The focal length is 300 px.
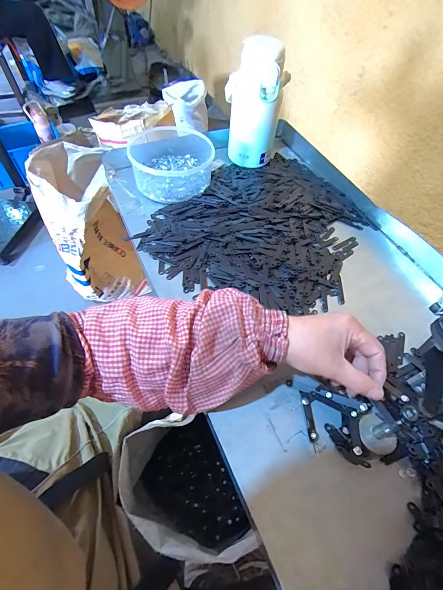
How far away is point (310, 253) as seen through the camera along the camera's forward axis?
1.549 ft

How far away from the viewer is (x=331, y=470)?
313 millimetres

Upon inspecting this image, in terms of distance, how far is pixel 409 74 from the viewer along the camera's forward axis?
1.088 m

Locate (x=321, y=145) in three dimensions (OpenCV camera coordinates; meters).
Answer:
(0.504, -0.755, 1.528)

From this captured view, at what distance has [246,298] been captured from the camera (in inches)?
12.56

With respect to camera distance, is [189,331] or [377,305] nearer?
[189,331]

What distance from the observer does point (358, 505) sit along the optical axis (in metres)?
0.296

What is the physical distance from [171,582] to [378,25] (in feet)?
5.536

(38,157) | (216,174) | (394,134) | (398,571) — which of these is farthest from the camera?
(394,134)

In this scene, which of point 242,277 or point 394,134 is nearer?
point 242,277

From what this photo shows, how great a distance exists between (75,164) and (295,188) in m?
0.978

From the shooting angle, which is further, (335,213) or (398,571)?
(335,213)

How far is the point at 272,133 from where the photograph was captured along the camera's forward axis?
58.0 cm

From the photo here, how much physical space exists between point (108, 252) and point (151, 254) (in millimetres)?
927

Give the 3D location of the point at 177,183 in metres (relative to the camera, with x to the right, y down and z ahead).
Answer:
(-0.081, -0.206, 0.559)

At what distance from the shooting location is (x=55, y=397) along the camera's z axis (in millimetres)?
288

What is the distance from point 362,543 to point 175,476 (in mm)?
463

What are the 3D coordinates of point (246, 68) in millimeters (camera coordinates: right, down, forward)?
(41, -370, 494)

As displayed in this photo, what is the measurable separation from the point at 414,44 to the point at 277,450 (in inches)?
53.40

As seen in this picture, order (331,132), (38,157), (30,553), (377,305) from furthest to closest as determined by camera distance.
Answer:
1. (331,132)
2. (38,157)
3. (377,305)
4. (30,553)

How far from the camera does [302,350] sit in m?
0.295

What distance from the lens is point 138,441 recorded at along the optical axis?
54.7cm

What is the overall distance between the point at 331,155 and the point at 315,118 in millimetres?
209
